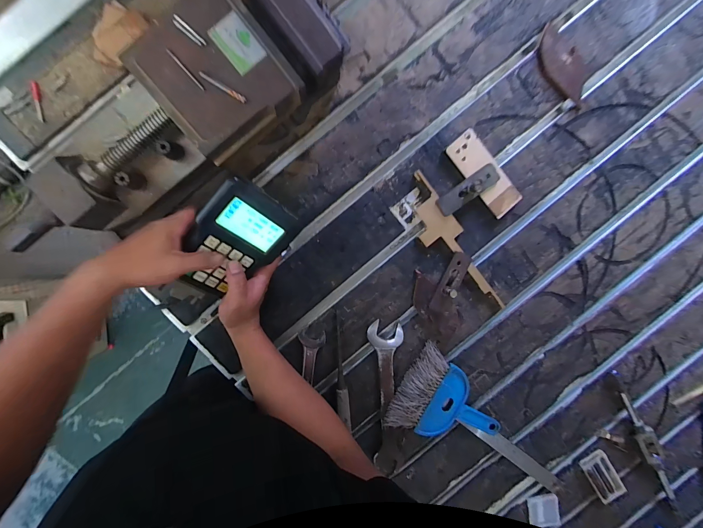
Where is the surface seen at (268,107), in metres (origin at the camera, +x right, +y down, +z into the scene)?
(-0.090, -0.170, 0.348)

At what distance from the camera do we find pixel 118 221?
1.249 feet

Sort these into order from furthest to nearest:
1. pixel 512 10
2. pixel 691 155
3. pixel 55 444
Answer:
pixel 55 444 > pixel 691 155 > pixel 512 10

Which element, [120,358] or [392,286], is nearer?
[392,286]

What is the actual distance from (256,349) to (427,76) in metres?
0.443

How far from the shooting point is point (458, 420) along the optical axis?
530 mm

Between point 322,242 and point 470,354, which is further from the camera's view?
point 470,354

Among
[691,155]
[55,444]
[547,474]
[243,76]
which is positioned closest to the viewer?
[243,76]

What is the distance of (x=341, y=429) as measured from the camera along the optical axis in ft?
1.366

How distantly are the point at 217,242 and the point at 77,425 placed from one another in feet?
4.357

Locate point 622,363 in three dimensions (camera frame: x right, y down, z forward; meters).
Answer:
(0.466, 0.170, 0.551)

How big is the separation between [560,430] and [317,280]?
1.635ft

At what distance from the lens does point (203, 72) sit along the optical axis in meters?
0.331

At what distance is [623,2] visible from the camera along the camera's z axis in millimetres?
465

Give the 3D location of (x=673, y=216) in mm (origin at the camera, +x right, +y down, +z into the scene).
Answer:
(523, -77, 520)

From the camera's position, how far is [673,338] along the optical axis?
1.791 feet

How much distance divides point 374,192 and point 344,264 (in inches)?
4.51

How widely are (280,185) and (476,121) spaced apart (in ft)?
0.982

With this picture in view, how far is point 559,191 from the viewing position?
0.508m

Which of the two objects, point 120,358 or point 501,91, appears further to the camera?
point 120,358

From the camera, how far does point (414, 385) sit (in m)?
0.500

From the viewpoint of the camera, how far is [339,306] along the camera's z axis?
19.35 inches

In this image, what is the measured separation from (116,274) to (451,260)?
0.421 meters
